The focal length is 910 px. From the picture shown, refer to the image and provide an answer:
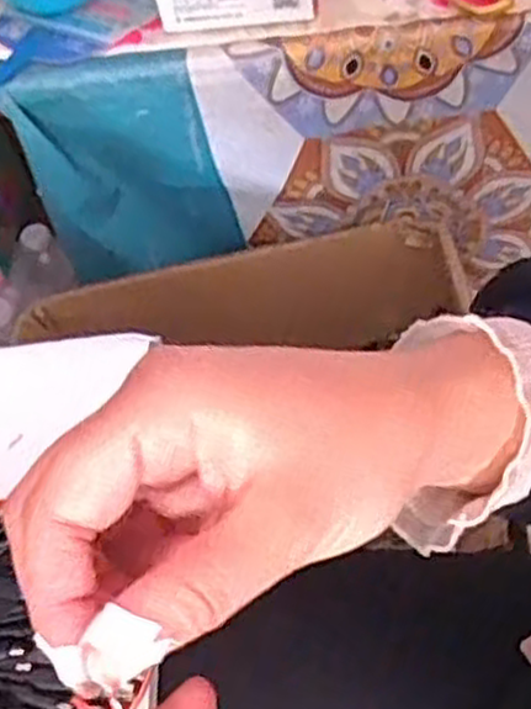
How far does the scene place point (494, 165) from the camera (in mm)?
806

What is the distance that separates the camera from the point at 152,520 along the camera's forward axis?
271mm

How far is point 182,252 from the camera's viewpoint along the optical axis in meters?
0.902

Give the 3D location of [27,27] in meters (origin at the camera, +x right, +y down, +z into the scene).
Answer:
(-0.186, -0.257, 0.770)

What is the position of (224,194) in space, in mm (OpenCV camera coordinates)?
(-35, -145, 853)

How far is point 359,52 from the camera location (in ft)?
2.357

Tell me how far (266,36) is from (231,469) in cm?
57.3

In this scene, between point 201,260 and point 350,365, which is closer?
point 350,365

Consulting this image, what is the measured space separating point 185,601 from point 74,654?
2.9cm

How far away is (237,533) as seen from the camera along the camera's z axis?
226mm

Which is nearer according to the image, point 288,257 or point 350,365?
point 350,365

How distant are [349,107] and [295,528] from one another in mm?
580

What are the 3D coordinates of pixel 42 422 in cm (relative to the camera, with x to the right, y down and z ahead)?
(-13.1, 4.1, 55.3)

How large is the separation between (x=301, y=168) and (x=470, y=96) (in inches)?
6.11

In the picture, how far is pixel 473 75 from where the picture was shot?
28.82 inches

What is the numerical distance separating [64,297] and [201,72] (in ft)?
0.964

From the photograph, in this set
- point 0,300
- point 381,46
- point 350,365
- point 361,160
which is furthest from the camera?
point 0,300

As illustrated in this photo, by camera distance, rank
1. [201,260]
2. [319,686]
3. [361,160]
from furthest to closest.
[201,260] → [361,160] → [319,686]

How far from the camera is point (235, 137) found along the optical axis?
0.778m

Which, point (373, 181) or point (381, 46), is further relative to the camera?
point (373, 181)

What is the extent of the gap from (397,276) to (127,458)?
26.24 inches

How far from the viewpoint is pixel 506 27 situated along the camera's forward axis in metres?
0.695

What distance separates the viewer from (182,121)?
0.767 m
